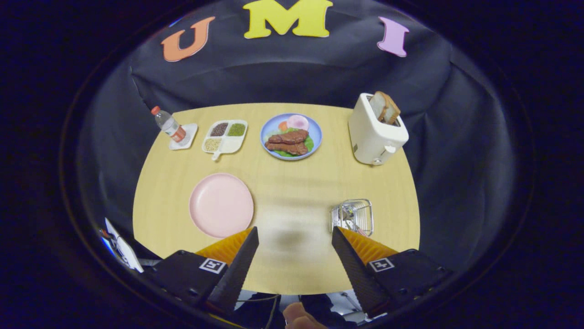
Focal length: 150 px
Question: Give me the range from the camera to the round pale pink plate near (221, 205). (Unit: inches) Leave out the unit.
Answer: 14.8

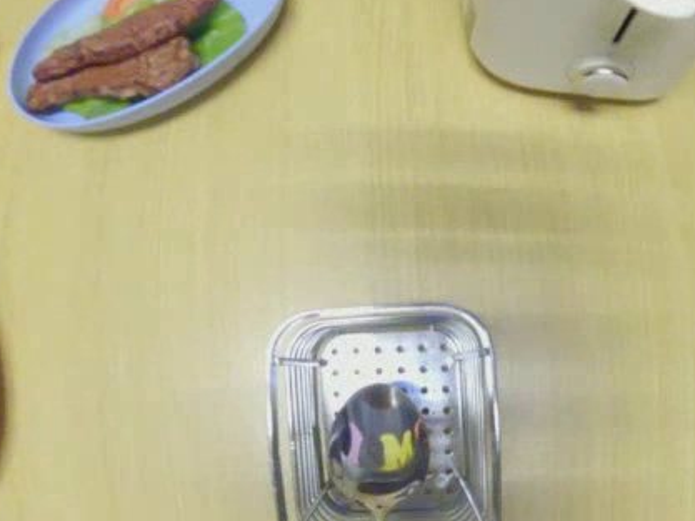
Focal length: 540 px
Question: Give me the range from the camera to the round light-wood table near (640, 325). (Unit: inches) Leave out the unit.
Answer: 10.6

